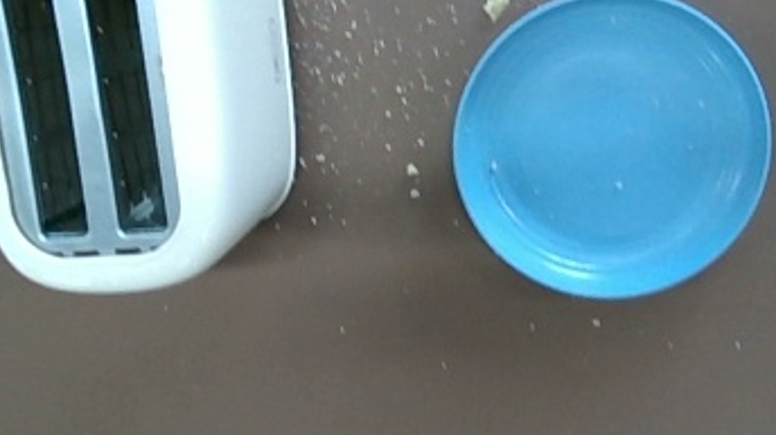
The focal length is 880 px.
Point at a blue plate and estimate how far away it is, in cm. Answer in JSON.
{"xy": [612, 125], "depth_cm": 56.5}
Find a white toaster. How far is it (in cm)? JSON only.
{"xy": [120, 107], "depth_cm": 44.6}
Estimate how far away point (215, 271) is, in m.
0.611
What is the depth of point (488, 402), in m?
0.617
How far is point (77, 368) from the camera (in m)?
0.633
